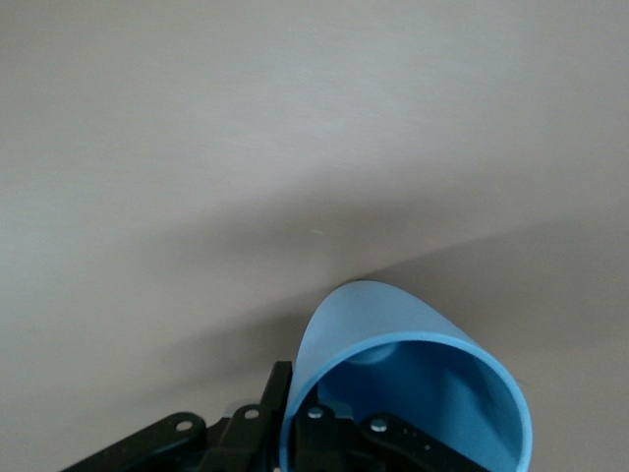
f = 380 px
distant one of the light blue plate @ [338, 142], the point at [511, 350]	No light blue plate visible.
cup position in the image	[383, 324]
